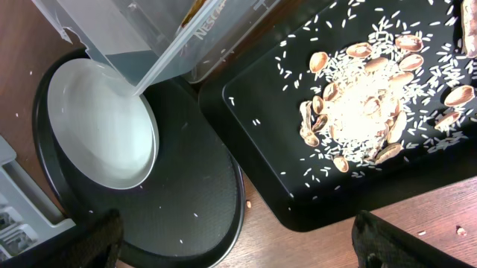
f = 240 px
<question>For the plate @ [103, 121], what's the left/right correction for the gripper, in centimetres?</question>
<answer>Should be 19.5 centimetres to the left.</answer>
<question>With respect to the gripper, is the round black tray @ [181, 211] located on the left or on the right?</question>
<answer>Hmm, left.</answer>
<question>Does the TCP fall short of the plate @ [103, 121] after 20 centimetres along its heading?</question>
<answer>yes</answer>
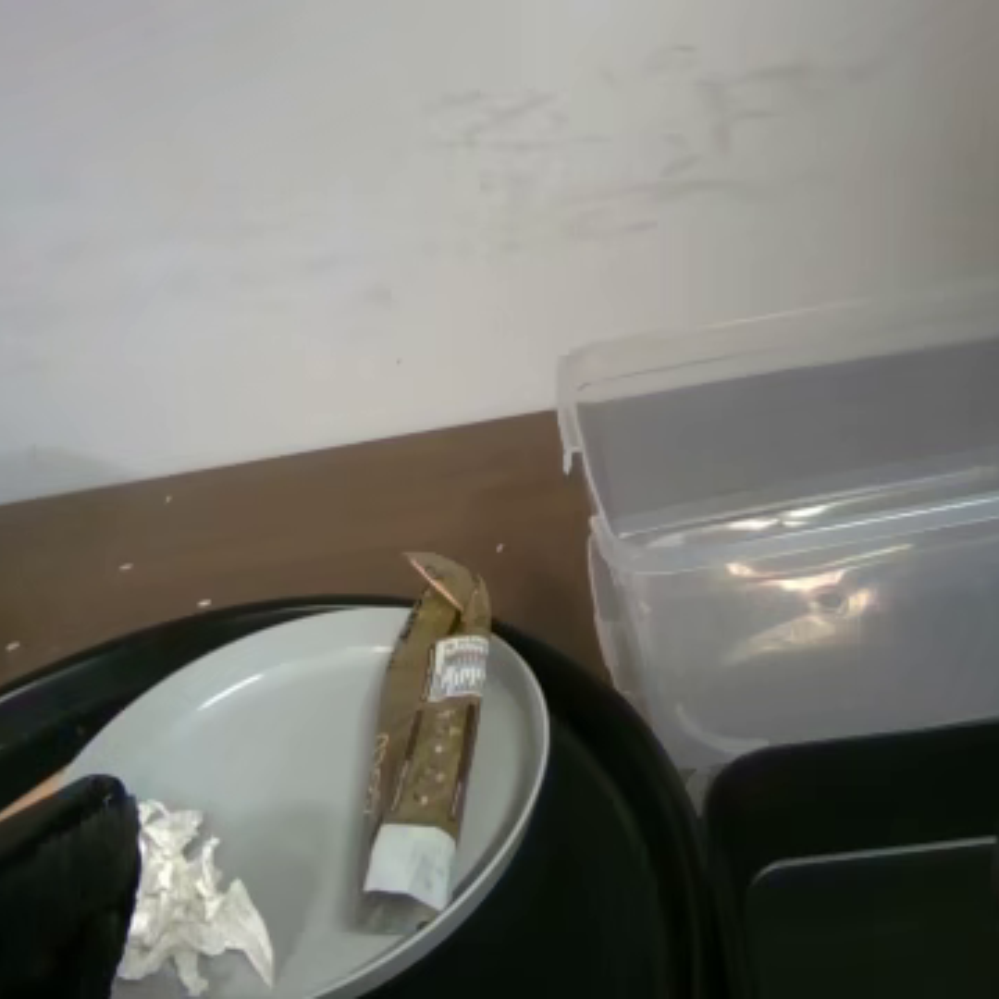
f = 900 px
<question>For the round black tray @ [589, 925], what's the left/right correction for the gripper, in centimetres?</question>
<answer>Should be 0.8 centimetres to the right.</answer>
<question>With respect to the gripper, is the plate @ [240, 745] located on the left or on the right?</question>
<answer>Hmm, left.</answer>
<question>Does the TCP fall short of the round black tray @ [589, 925] after 6.4 centimetres along its heading?</question>
<answer>yes</answer>
